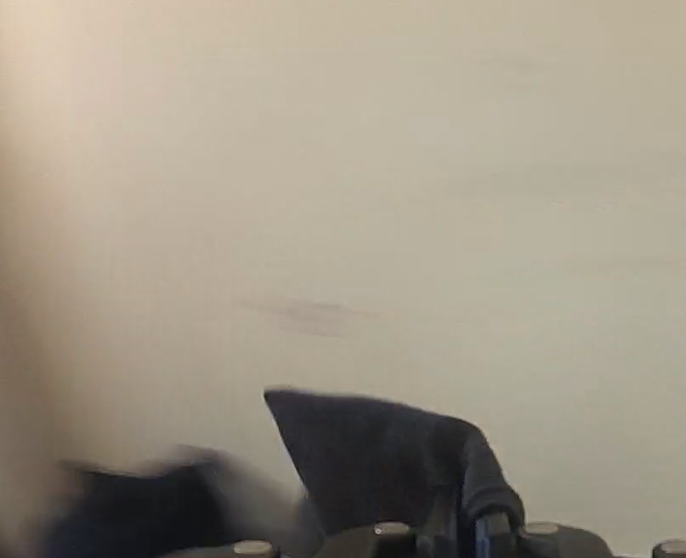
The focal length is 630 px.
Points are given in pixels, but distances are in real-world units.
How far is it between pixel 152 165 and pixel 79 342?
0.976 ft

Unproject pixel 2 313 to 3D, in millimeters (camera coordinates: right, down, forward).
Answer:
(-483, 33, 802)

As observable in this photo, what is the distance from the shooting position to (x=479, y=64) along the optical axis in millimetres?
314

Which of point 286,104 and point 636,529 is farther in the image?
point 286,104

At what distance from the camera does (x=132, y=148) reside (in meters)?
0.530

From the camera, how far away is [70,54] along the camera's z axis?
55.4 cm

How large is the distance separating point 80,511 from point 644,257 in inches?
19.79

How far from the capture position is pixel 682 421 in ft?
0.999

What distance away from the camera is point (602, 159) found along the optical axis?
290 millimetres

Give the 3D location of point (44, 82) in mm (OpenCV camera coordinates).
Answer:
(-319, -209, 596)

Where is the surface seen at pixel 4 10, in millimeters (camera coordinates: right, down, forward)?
(-401, -313, 612)

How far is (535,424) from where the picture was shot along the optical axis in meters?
0.366

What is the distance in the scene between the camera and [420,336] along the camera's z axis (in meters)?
0.399

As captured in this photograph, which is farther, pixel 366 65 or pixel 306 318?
pixel 306 318

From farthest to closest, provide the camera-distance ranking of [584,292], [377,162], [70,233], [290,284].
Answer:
[70,233] > [290,284] > [377,162] > [584,292]

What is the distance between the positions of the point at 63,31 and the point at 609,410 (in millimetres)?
581

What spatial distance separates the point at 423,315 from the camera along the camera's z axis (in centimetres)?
39.1

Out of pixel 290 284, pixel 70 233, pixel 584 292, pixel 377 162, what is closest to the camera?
pixel 584 292

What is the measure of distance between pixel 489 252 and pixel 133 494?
0.392 m

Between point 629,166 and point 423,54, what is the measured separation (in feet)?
0.416

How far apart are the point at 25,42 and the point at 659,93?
0.625 meters

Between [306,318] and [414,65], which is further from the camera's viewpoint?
[306,318]

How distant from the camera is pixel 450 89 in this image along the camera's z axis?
0.330m
